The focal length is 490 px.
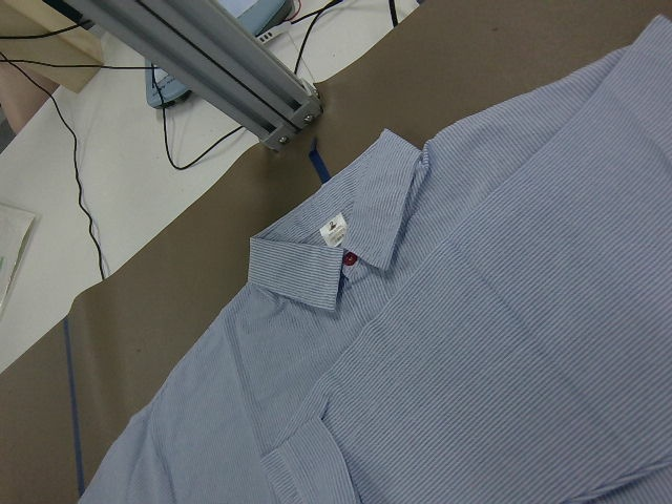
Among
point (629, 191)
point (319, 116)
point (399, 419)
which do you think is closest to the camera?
point (629, 191)

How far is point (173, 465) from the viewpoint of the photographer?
0.451m

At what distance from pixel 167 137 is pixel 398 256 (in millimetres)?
568

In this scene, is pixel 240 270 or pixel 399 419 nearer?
pixel 399 419

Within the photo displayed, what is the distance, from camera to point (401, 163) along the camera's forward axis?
1.270 ft

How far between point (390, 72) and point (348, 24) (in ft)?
0.811

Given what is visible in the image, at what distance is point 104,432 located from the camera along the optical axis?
0.519 metres

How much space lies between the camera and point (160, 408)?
0.481 metres

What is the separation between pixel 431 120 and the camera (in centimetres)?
40.2

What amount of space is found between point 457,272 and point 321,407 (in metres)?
0.149

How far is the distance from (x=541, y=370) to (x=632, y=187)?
12.7 cm

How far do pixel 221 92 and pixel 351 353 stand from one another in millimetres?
241

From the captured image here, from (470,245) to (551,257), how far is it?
2.12 inches

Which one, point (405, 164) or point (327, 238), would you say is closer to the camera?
point (405, 164)

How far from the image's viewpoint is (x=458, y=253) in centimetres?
34.7

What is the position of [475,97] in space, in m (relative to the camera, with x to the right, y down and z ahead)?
(0.109, -0.122, 0.385)

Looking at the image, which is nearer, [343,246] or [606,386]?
[606,386]

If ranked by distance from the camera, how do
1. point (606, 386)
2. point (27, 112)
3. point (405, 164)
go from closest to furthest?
point (606, 386) < point (405, 164) < point (27, 112)

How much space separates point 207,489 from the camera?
0.422 metres

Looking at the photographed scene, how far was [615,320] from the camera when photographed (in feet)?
0.944

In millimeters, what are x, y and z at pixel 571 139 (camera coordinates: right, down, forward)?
(159, -76, 329)

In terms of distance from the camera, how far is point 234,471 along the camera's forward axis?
0.411 m

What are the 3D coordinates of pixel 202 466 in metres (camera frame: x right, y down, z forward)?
(-0.121, 0.193, 0.433)
